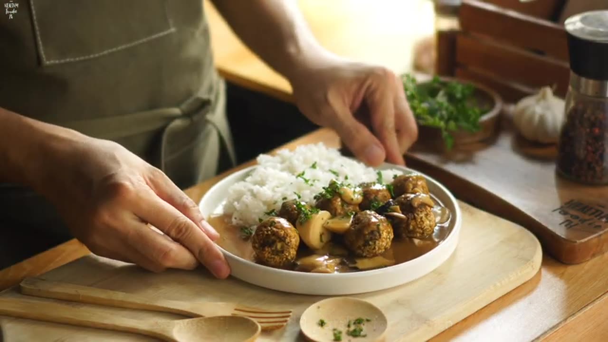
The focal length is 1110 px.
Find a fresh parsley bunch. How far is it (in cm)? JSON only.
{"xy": [443, 106], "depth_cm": 126.7}
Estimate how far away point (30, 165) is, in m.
1.039
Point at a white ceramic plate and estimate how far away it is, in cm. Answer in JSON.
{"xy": [337, 279], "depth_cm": 96.7}
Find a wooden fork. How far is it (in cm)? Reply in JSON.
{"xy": [151, 302], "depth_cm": 96.1}
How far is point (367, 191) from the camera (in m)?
1.059
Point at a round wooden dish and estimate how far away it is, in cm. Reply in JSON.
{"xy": [484, 121], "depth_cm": 124.4}
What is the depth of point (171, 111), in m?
1.245
